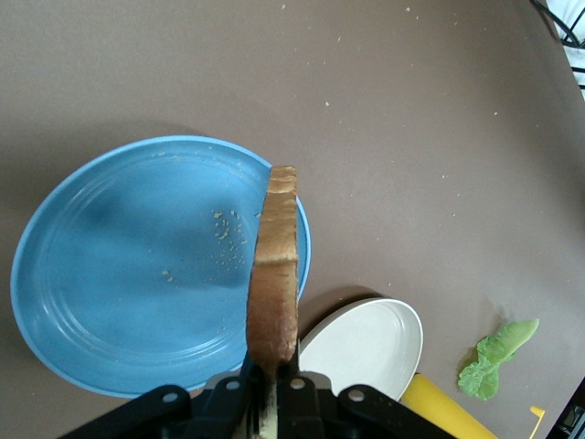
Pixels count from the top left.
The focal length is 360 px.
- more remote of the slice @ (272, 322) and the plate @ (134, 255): plate
